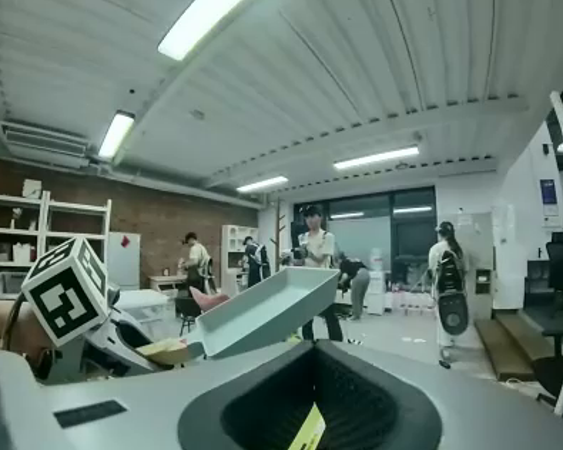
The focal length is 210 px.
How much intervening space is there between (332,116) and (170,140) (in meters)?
2.361

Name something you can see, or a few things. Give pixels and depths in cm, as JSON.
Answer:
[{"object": "pan", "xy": [264, 306], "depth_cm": 37.4}]

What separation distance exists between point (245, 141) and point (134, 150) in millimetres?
1877

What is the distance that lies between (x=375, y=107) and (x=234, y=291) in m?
4.453

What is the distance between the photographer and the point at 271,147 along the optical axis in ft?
10.826

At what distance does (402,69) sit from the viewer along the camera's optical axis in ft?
5.070

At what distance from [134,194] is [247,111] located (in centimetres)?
285.5

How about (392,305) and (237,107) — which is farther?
(392,305)

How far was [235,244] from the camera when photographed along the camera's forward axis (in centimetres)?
515.8

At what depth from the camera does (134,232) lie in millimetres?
3791

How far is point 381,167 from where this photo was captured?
378.5cm

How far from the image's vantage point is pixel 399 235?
3.960 metres

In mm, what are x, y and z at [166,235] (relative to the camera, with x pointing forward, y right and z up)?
(4228, -2365, -201)

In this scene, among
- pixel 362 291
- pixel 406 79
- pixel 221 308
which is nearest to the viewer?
pixel 221 308

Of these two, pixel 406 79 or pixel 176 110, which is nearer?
pixel 406 79

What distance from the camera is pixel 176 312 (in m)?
3.657

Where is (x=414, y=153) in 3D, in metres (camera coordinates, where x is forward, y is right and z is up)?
(2.324, 1.634, 0.931)

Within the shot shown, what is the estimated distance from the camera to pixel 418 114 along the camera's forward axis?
2.042 meters
